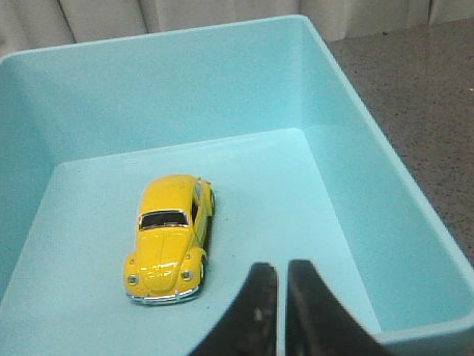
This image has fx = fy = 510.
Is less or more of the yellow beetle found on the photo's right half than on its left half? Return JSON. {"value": "less"}
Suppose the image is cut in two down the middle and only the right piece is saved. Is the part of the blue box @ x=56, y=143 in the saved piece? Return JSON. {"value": "no"}
